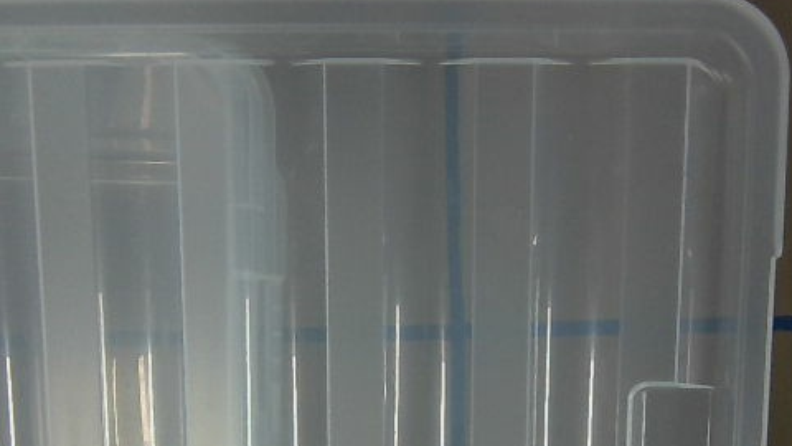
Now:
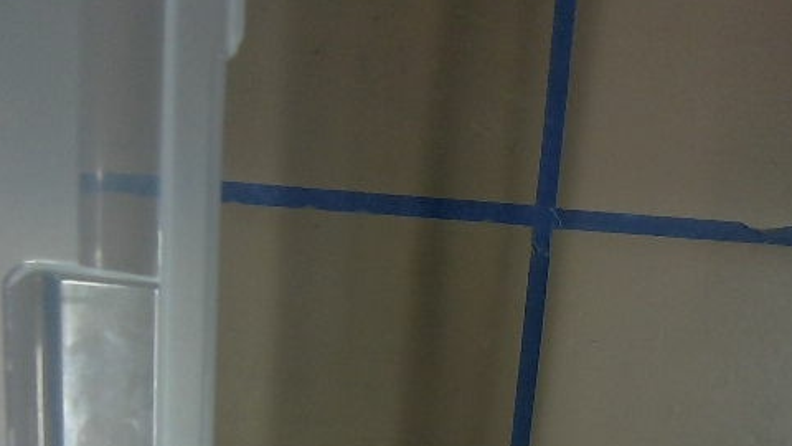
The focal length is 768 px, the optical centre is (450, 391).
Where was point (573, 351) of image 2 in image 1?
out of view
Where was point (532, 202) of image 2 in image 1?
out of view
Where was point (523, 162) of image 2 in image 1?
out of view
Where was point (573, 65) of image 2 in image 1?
out of view
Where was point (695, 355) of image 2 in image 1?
out of view
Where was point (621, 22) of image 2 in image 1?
out of view
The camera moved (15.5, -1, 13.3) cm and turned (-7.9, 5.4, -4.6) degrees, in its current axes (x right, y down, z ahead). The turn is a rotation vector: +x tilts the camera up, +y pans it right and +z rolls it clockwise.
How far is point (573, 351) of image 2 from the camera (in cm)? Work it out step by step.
Same point in image 1: out of view, so can't triangulate
Depth by eye ≈ 40.1 cm
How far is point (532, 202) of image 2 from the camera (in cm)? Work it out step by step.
Same point in image 1: out of view, so can't triangulate
Depth by eye ≈ 38.0 cm
